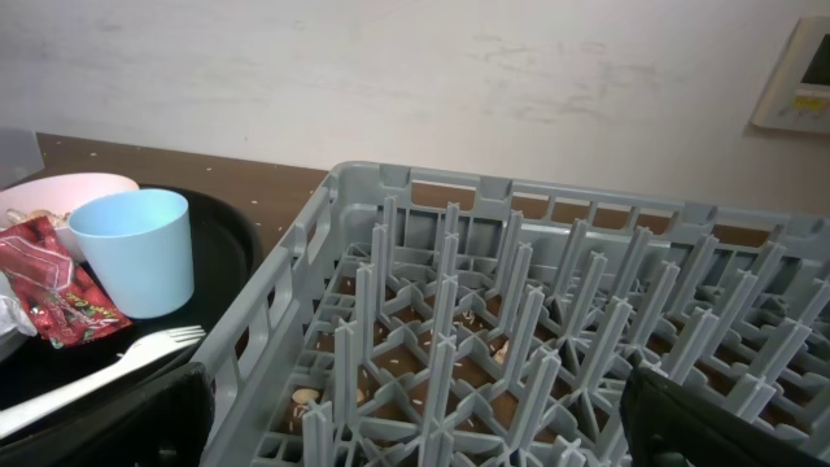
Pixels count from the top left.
How far ahead along the tool axis is the red wrapper located at (73, 313) from the TCP?
About 0.183 meters.

What's the depth of the fork located at (162, 343) in this frame?
About 0.302 meters.

sideways move needed to align with the red wrapper located at (73, 313)?
0.252 meters left.

sideways move needed to align with the round black tray located at (39, 369)?
0.257 meters left.

Tell me the along-axis distance from the gripper's tips to the round black tray located at (39, 369).
About 0.148 meters.

